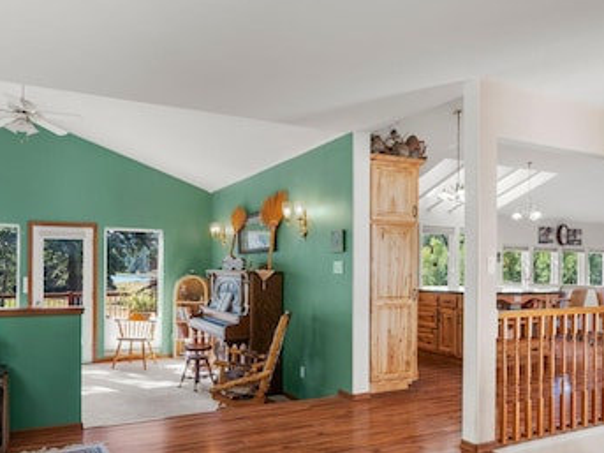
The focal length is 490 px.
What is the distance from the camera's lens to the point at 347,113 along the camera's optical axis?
4.16m

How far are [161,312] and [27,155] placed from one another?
10.0ft

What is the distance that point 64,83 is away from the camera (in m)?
3.40

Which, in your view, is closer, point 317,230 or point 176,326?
point 317,230

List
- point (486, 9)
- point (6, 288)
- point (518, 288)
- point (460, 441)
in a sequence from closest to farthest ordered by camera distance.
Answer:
point (486, 9)
point (460, 441)
point (6, 288)
point (518, 288)

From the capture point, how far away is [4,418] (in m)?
3.01

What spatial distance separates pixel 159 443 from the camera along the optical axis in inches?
127

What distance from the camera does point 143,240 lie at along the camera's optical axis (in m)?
7.82

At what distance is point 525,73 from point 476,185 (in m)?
0.79

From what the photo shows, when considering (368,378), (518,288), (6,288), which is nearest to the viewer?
(368,378)

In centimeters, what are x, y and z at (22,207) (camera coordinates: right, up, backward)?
(-405, 26, -693)

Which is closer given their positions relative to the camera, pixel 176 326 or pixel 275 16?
pixel 275 16

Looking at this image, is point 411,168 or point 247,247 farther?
point 247,247

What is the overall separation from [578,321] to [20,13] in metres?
4.10

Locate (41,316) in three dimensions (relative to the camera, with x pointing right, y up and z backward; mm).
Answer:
(-1920, -667, -3468)

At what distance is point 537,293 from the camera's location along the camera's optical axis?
813 cm

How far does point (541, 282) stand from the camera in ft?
34.8

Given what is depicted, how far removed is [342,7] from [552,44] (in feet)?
4.36

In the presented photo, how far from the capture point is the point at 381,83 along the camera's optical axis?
11.3ft

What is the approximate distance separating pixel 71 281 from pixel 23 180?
5.23ft

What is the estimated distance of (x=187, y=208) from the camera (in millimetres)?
8176

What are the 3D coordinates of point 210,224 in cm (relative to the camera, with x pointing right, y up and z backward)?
(-158, 0, -832)

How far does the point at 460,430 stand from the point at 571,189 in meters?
7.16
